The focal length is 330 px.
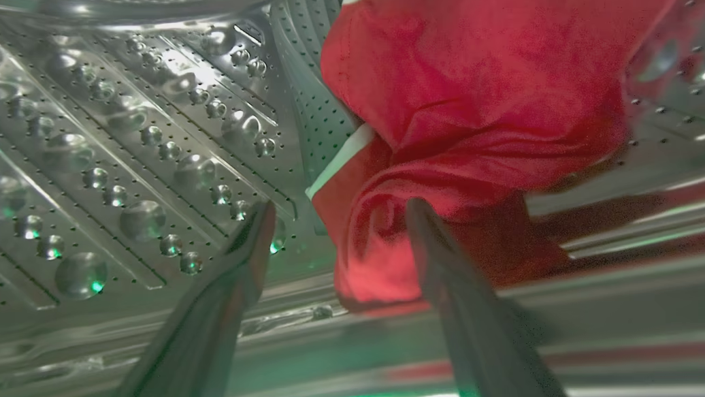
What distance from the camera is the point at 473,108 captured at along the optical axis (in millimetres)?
150

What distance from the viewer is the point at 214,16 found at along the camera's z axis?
0.884 ft

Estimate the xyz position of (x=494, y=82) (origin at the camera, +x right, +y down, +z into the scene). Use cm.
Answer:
(6.0, -4.9, 14.1)

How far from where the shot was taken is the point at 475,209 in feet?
0.444

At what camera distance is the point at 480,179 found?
13.7 centimetres

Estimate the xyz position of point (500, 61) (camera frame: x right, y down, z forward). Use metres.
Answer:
(0.062, -0.057, 0.137)

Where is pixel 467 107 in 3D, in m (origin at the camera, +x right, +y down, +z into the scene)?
(0.053, -0.041, 0.152)

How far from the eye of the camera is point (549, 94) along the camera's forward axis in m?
0.135

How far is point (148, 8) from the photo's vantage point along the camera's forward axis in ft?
0.815

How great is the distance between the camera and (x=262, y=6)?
0.276 metres

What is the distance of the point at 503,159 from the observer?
140mm

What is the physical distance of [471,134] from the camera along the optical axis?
0.151 m
